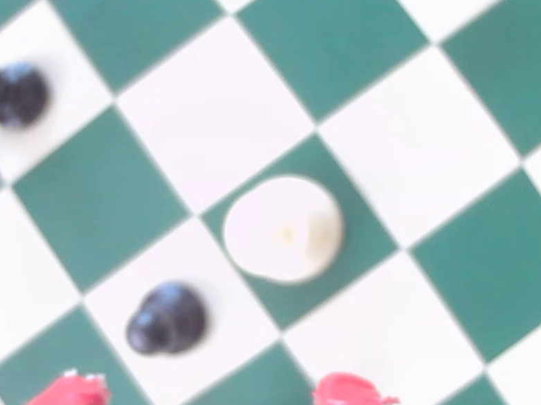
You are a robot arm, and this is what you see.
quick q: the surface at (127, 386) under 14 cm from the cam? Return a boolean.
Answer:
False
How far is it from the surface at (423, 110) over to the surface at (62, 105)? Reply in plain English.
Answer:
Straight-line distance, the surface at (423, 110) to the surface at (62, 105): 9.4 cm.
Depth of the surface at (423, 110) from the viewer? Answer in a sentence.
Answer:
The camera is separated from the surface at (423, 110) by 21.2 cm.
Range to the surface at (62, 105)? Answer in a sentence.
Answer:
The surface at (62, 105) appears at a camera distance of 22.2 cm.
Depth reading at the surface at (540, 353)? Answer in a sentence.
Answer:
The surface at (540, 353) is at a depth of 20.7 cm.
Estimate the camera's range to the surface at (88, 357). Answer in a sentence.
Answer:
The camera sees the surface at (88, 357) at a depth of 21.9 cm.
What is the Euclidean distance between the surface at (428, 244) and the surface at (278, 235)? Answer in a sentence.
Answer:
Taking depth into account, the surface at (428, 244) and the surface at (278, 235) are 4.0 cm apart.
